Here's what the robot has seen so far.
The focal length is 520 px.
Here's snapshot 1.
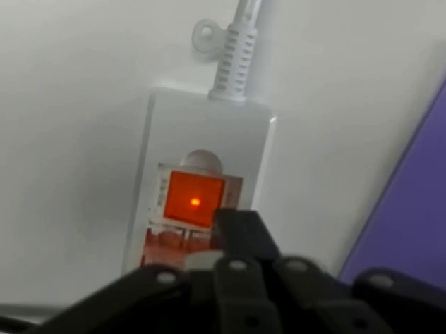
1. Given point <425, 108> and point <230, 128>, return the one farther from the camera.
point <425, 108>
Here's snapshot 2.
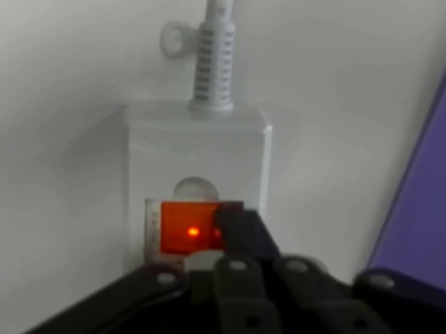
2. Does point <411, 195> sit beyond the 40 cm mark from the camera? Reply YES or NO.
NO
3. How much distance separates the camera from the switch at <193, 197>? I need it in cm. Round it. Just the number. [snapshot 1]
20
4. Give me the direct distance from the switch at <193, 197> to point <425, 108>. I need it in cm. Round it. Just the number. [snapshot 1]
11
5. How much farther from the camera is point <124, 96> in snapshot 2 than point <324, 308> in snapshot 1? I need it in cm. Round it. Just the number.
9
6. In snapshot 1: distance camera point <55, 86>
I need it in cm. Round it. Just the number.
23
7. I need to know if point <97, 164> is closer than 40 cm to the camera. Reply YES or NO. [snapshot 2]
YES
